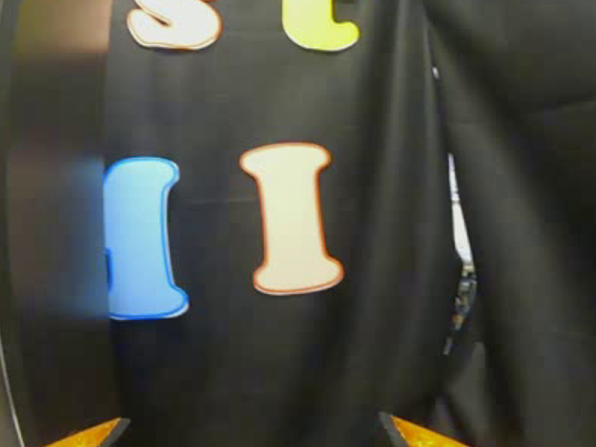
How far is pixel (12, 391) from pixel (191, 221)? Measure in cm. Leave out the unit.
58.5
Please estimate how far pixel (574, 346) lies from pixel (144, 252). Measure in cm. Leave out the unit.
72.1
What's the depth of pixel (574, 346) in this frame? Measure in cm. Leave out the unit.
62.5
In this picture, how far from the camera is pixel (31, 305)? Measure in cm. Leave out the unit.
33.7
